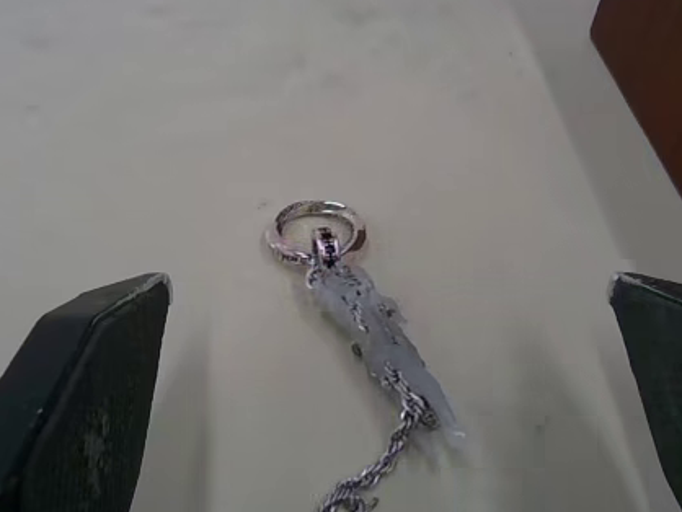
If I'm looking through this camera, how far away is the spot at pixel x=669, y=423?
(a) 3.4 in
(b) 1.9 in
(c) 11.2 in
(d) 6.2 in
a
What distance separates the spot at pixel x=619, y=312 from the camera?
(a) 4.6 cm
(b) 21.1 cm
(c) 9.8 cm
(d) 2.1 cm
c
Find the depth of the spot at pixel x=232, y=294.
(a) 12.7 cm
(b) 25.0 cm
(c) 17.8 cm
a
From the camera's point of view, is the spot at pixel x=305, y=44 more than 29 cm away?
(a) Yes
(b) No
b
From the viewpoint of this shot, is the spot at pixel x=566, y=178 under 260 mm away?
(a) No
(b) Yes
b
